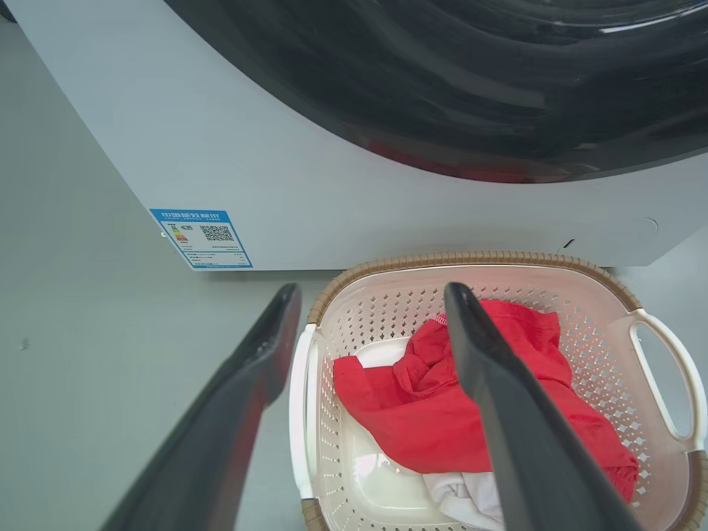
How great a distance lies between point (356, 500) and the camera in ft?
1.008

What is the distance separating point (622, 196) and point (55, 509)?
618 millimetres

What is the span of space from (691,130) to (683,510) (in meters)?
0.269

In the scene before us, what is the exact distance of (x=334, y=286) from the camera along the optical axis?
286 mm

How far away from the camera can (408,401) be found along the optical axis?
31.7 cm

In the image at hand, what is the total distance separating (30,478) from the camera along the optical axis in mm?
335

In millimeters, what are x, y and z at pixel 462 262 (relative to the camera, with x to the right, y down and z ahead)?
(94, -2, 308)

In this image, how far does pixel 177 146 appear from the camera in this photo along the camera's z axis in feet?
0.940

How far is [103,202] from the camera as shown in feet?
1.690

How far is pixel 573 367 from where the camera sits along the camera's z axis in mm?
336

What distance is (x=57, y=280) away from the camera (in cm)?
44.7

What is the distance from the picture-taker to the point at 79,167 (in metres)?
0.544

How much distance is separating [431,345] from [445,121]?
0.721 ft

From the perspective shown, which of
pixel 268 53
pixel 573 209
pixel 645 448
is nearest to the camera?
pixel 268 53

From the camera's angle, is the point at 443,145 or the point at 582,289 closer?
the point at 443,145

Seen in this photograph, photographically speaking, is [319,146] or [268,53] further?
[319,146]

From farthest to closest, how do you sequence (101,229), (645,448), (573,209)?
1. (101,229)
2. (573,209)
3. (645,448)

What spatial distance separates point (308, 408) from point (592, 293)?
0.878ft

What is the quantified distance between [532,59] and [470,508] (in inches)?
13.01

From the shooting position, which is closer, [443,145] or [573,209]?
[443,145]

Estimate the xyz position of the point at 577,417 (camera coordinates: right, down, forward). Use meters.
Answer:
(0.182, 0.123, 0.275)

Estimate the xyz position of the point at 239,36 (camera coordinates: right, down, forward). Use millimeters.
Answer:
(-60, -121, 196)

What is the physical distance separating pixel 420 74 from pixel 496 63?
4.6 centimetres
